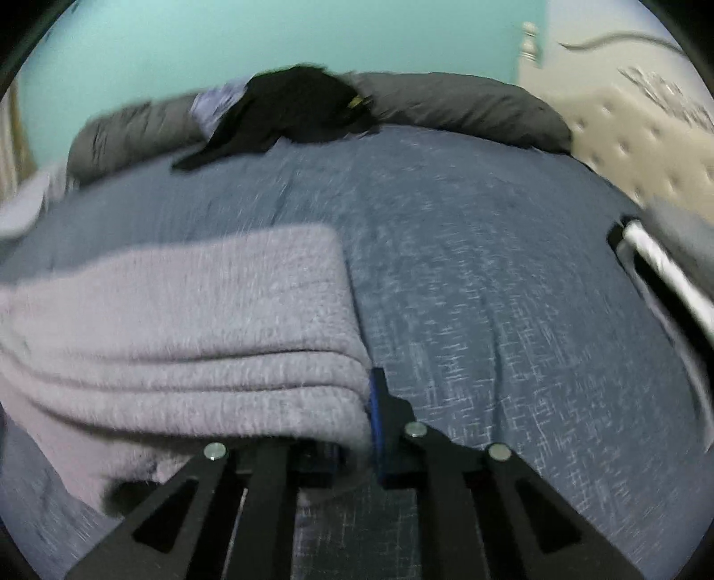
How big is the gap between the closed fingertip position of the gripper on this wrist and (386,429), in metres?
0.050

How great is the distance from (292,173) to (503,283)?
38.1cm

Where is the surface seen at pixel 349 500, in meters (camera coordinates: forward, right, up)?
(0.130, -0.004, -0.111)

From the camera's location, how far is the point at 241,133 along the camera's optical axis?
22.39 inches

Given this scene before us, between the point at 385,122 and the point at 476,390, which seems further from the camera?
the point at 385,122

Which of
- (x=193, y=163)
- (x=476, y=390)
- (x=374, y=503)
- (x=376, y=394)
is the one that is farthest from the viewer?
(x=193, y=163)

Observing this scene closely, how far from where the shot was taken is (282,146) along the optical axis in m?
0.571

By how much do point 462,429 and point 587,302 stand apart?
0.221m

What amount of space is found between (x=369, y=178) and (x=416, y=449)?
0.426 m

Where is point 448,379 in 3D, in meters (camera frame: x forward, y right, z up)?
(0.189, 0.067, -0.053)

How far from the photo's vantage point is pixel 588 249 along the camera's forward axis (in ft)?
1.008

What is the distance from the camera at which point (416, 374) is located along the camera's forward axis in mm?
194

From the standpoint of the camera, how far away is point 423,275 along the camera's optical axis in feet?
0.853

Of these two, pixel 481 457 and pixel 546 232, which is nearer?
pixel 481 457

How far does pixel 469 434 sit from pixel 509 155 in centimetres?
70.8

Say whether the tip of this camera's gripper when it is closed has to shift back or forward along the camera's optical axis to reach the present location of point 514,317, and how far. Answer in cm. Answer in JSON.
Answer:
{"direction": "forward", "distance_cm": 9.3}

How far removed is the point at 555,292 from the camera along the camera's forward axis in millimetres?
243

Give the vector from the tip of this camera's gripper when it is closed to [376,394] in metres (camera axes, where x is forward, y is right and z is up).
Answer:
(-0.032, 0.006, 0.004)

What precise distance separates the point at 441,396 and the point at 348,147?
1.836 feet

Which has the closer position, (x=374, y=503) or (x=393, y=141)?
(x=374, y=503)

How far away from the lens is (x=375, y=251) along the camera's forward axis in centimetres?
28.1

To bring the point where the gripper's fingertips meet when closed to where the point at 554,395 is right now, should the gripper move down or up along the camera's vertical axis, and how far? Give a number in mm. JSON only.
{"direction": "down", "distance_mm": 32}

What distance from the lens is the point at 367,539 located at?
0.112m

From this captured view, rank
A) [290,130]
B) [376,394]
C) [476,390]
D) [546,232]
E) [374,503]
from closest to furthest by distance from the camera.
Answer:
[376,394] → [374,503] → [476,390] → [546,232] → [290,130]

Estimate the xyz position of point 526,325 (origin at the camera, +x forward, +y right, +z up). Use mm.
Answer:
(215, 154, -17)

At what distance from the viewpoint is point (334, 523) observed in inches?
4.72

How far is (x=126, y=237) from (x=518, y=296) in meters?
0.538
